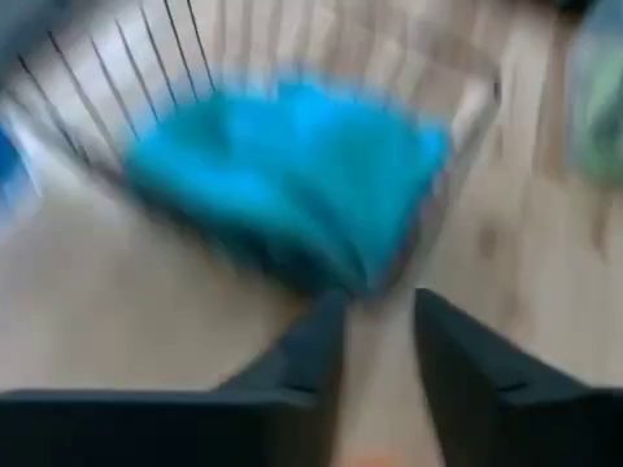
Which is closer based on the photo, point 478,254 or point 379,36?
point 478,254

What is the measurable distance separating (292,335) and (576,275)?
1.247 feet

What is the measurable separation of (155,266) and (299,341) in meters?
0.28

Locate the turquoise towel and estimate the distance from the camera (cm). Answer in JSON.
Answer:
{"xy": [292, 183], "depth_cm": 25.9}

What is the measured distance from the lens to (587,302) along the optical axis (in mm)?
355

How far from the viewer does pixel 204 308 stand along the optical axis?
320 millimetres

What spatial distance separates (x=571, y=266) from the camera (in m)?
0.37

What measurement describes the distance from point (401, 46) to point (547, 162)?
208mm

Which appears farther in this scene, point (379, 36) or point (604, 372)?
point (379, 36)

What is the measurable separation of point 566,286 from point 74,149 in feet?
1.46

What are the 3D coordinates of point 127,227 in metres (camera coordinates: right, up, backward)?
(-0.144, 0.005, -0.344)

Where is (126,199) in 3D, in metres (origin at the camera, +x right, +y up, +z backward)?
(-0.150, 0.028, -0.354)

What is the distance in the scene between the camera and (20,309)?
308mm

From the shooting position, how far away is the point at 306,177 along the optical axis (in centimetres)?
25.5

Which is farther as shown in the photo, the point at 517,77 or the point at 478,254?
the point at 517,77

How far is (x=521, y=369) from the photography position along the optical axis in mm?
63

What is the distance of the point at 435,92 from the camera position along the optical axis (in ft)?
1.46

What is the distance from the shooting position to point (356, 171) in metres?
0.27
